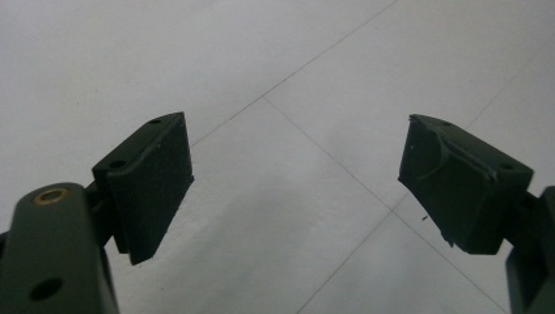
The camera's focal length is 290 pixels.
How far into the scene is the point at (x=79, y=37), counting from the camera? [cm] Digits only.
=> 18.7
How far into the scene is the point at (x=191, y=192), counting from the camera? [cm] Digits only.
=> 13.8
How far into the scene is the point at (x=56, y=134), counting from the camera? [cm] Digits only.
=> 15.2
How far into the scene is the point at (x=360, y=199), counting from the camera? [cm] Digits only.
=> 13.5
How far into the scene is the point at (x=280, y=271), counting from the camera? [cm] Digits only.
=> 12.1
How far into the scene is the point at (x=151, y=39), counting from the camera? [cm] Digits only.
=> 18.6
